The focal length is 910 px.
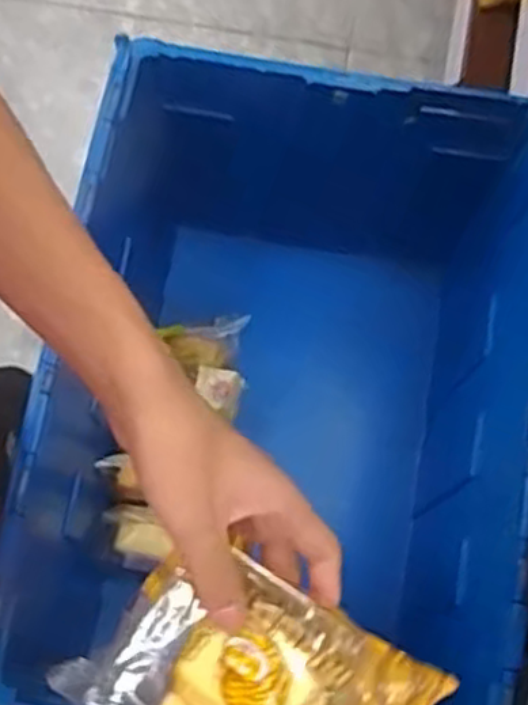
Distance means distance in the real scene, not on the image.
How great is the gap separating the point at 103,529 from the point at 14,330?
2.683 ft

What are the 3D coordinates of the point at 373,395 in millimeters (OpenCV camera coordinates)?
(129, 52, 1074)

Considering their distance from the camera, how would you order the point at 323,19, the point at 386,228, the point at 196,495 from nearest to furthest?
1. the point at 196,495
2. the point at 386,228
3. the point at 323,19

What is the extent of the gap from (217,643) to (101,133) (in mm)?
524

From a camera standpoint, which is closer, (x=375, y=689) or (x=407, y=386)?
(x=375, y=689)

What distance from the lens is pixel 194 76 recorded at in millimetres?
854

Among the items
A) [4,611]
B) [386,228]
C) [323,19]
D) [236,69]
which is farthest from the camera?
[323,19]

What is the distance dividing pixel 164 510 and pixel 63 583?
1.930 feet

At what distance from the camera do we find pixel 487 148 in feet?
2.90

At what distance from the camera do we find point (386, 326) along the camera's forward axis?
1.06 meters

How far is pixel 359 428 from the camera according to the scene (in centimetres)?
108.5

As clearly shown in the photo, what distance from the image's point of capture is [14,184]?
1.412ft

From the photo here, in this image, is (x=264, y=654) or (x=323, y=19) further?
(x=323, y=19)

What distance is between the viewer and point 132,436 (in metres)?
0.42

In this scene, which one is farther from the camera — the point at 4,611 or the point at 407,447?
the point at 407,447

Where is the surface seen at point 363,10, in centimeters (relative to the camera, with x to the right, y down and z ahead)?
(19.1, -66.3, 185.7)

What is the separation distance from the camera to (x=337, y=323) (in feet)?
3.53

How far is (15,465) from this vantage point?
0.72 m

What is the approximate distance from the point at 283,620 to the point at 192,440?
0.326 feet

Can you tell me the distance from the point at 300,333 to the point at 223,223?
0.520 feet

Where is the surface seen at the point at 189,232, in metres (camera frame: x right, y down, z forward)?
(-0.090, -0.142, 1.103)

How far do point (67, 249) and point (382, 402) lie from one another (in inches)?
27.22

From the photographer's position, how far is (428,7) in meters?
1.79
